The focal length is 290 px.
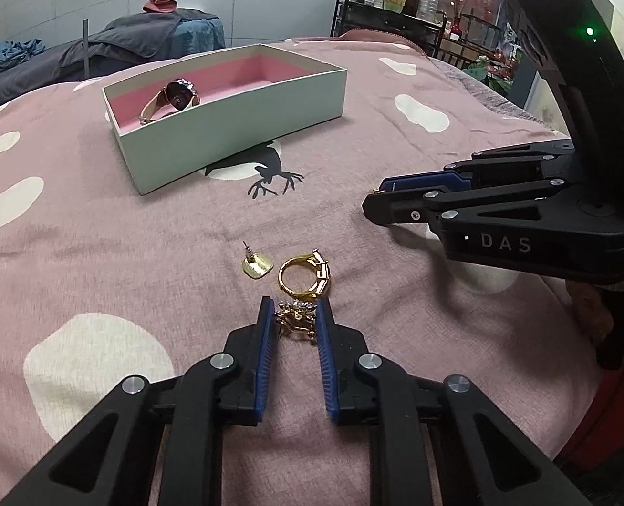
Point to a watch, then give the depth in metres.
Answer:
(172,98), 0.240 metres

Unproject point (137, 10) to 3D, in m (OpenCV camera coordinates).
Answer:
(-0.883, -1.230, 0.904)

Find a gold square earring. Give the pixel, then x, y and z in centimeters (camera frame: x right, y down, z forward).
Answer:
[257,265], at (-2.7, 0.6, 14.2)

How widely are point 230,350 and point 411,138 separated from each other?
23.1cm

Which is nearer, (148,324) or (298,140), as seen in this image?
(148,324)

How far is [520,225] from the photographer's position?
0.255 feet

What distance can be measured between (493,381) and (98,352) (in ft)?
0.537

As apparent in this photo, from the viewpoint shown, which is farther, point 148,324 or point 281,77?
point 281,77

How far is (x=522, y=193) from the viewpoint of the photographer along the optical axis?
9.3 cm

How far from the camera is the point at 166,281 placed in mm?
127

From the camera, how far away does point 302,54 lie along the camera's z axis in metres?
0.394

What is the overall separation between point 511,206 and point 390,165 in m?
0.130

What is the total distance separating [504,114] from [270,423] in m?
0.640

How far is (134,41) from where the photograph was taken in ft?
1.838

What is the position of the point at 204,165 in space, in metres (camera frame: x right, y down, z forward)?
(-0.078, -0.063, 0.195)

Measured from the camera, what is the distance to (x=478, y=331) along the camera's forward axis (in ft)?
0.386

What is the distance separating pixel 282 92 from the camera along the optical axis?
197 millimetres

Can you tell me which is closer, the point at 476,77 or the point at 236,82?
the point at 236,82

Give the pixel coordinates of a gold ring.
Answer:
(305, 277)

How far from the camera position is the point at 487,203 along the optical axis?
0.349 feet
